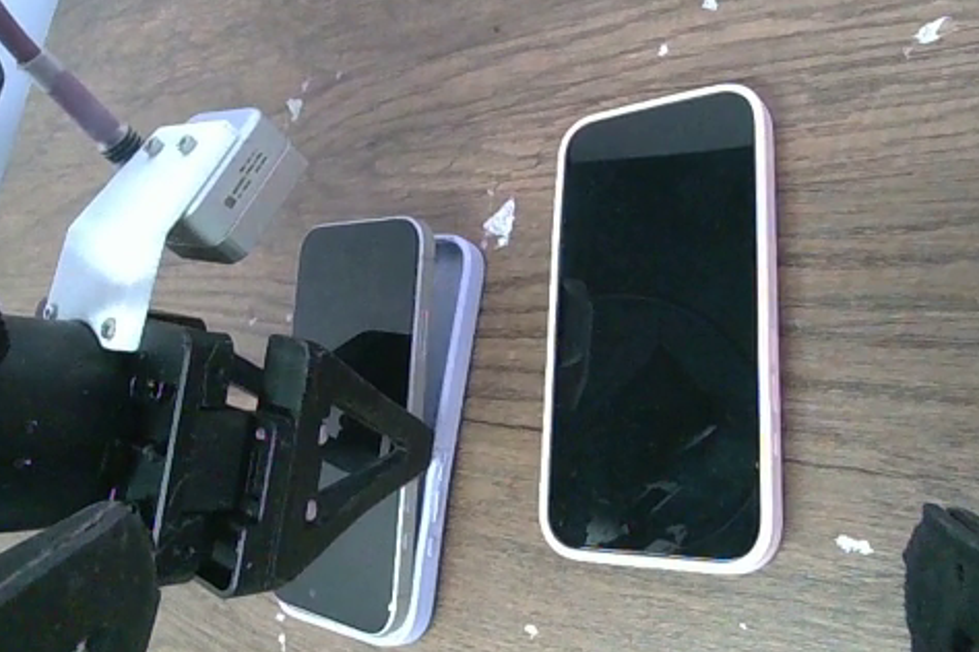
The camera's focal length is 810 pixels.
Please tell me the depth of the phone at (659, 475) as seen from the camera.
about 23.9 centimeters
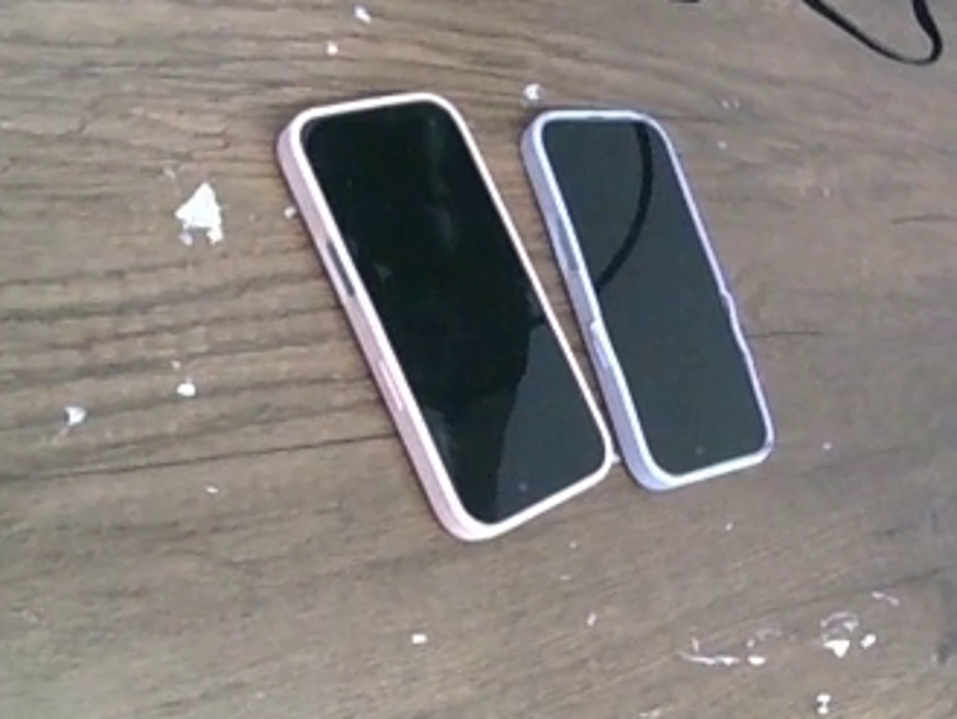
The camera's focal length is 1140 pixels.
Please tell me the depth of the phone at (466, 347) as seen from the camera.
about 38.2 centimeters
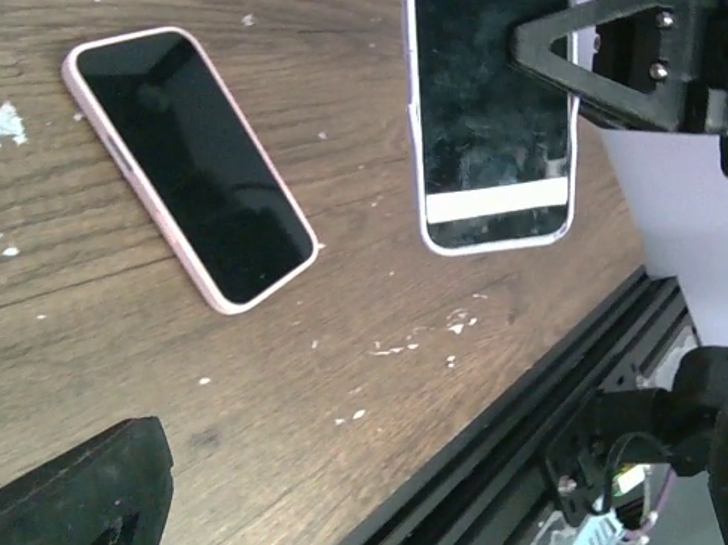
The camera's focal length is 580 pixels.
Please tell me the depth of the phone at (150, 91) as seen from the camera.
about 29.7 centimeters
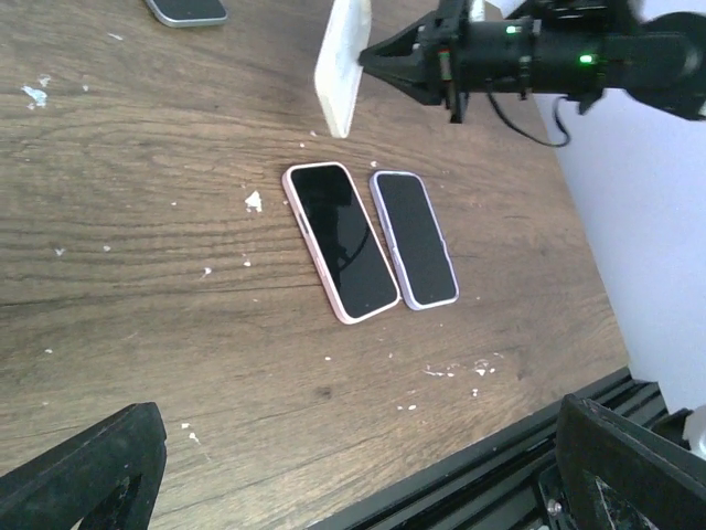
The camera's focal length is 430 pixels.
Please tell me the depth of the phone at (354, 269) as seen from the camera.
about 39.5 centimeters
